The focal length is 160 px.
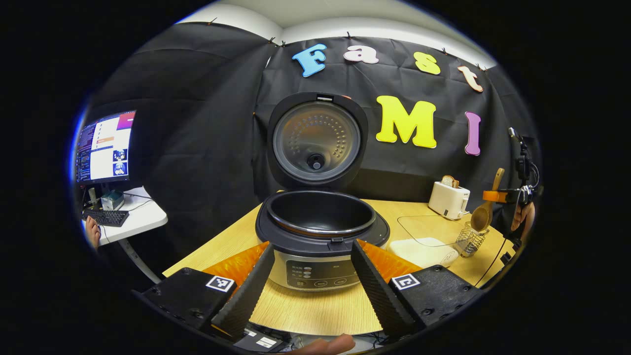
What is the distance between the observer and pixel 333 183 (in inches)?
14.00

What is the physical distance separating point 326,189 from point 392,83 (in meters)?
0.761

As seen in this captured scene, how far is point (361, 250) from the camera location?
0.118 metres

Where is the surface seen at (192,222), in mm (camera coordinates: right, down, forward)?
(-660, 261, 650)

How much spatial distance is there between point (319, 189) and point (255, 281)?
275mm

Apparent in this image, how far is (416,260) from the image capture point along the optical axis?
0.230 m

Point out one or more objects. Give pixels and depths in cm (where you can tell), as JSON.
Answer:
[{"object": "rice cooker", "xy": [320, 231], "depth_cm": 17.6}, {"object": "monitor", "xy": [103, 152]}, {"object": "wire chopstick holder", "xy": [468, 240]}, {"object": "wooden spoon", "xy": [482, 214]}]

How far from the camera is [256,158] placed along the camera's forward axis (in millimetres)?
832

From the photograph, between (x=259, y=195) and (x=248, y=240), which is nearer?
(x=248, y=240)

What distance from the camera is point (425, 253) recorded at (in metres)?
0.248

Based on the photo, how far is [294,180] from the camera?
1.086 ft

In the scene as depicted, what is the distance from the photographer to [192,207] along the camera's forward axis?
0.646 meters

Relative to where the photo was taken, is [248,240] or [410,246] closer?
[410,246]

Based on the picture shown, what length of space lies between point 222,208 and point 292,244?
2.514ft

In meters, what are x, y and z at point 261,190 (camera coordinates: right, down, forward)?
(-0.293, 0.060, 0.858)

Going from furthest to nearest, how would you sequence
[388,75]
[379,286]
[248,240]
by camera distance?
[388,75]
[248,240]
[379,286]

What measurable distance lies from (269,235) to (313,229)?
5.4 centimetres

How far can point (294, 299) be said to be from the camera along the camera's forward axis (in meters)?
0.191
